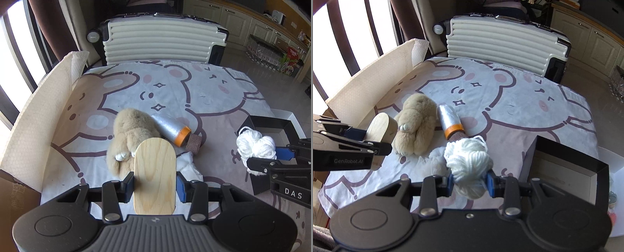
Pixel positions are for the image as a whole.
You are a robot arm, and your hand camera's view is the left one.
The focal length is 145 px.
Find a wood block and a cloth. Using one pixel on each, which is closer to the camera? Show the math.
Wood block: pixel (155, 174), depth ≈ 14.0 cm
Cloth: pixel (204, 93), depth ≈ 42.2 cm
Depths: 14.0 < 42.2
Closer to the camera: wood block
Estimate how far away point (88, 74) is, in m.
0.48
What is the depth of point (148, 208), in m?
0.14
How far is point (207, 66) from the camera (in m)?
0.50
